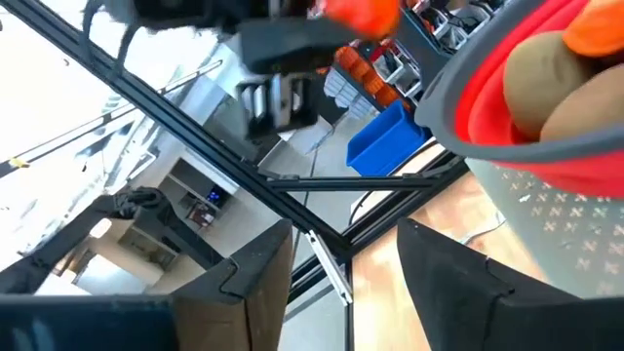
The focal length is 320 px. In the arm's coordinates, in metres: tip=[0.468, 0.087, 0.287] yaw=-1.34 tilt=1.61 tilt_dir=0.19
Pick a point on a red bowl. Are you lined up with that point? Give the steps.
Red bowl: at (590, 175)
Going straight down, the gripper lands: below the image
Gap right in the image ≈ 0.086 m
Gap up in the image ≈ 0.048 m
Image right, in the arm's axes = (cos(yaw), sin(yaw)) = (cos(-1.34), sin(-1.34)) = (0.229, -0.973)
Image up, in the arm's axes = (-sin(yaw), cos(yaw)) = (0.973, 0.229)
Move = gap right * image right + gap up * image up = 0.086 * (0.229, -0.973) + 0.048 * (0.973, 0.229) = (0.066, -0.073) m
New position = tip + move = (0.468, 0.087) + (0.066, -0.073) = (0.534, 0.014) m
Length of the move = sqrt(0.066^2 + (-0.073)^2) = 0.098 m
Lined up (within 0.02 m)? 0.098 >= 0.02, so no
